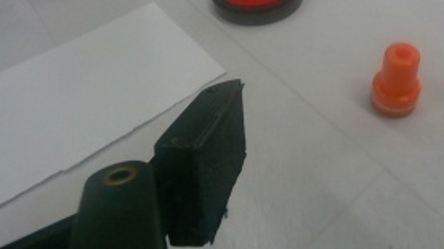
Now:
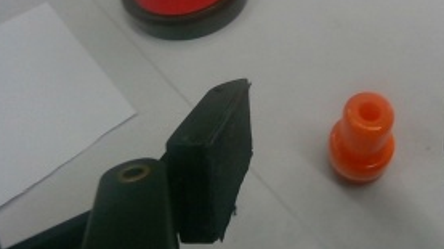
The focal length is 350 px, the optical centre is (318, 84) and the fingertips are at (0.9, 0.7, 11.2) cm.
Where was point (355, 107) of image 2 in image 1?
[392, 50]
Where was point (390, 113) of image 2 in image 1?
[417, 54]
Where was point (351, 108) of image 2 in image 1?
[390, 51]
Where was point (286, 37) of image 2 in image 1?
[334, 24]
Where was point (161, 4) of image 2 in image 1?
out of view
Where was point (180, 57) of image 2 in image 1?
[255, 37]
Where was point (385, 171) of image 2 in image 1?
[413, 108]
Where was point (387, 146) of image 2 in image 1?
[414, 86]
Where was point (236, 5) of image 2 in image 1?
[295, 2]
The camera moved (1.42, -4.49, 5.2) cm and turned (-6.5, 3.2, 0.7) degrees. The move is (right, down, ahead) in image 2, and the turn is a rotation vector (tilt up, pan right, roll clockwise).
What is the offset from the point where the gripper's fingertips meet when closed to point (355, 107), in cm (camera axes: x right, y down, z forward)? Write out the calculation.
Same point in image 1: (392, 50)
Lens distortion: small
With the camera's turn undone = (392, 50) rotated by (6.5, -3.2, -0.7) degrees = (372, 9)
Disparity in y = 9 - 107 = -98 px
Pixels from centre = 9 - 84 = -75 px
Depth = (focal length × move down - pixels from centre × move ahead) / disparity = (350 × (-4.49) - (-75) × 5.2) / (-98) = (-1571.5 - (-390)) / (-98) = -1181.5 / (-98) = 12.1 cm
Right of the camera = (x - centre x) × depth / focal length = (355 - 318) × 12.1 / 350 = 1.3 cm
Down from the camera = (y - centre y) × depth / focal length = (107 - 84) × 12.1 / 350 = 0.8 cm
From the fingertips = (right, down, depth) - fingertips = (1.3, 0.8, 12.1) - (0.9, 0.7, 11.2) = (0.4, 0.1, 0.9) cm
Between the fingers? maybe
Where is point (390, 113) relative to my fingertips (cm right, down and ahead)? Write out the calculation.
Same point in image 1: (417, 54)
Lens distortion: small
With the camera's turn undone = (417, 54) rotated by (6.5, -3.2, -0.7) degrees = (397, 13)
Disparity in y = 13 - 113 = -100 px
Pixels from centre = 13 - 84 = -71 px
Depth = (focal length × move down - pixels from centre × move ahead) / disparity = (350 × (-4.49) - (-71) × 5.2) / (-100) = (-1571.5 - (-369.2)) / (-100) = -1202.3 / (-100) = 12.0 cm
Right of the camera = (x - centre x) × depth / focal length = (390 - 318) × 12.0 / 350 = 2.5 cm
Down from the camera = (y - centre y) × depth / focal length = (113 - 84) × 12.0 / 350 = 1.0 cm
From the fingertips = (right, down, depth) - fingertips = (2.5, 1.0, 12.0) - (0.9, 0.7, 11.2) = (1.6, 0.3, 0.8) cm
Between the fingers? maybe
